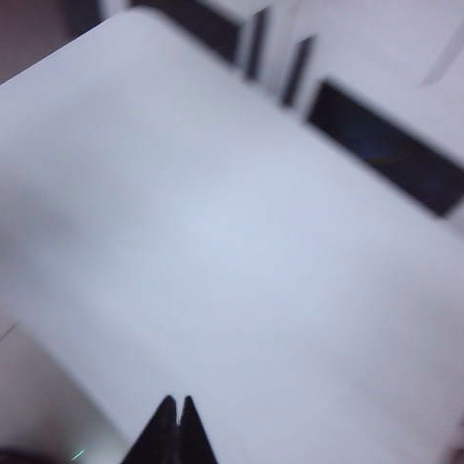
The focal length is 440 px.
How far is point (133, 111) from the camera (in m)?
0.629
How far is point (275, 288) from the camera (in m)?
0.526
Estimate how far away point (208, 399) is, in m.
0.465
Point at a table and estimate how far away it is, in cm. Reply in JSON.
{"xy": [212, 251], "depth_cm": 54.1}
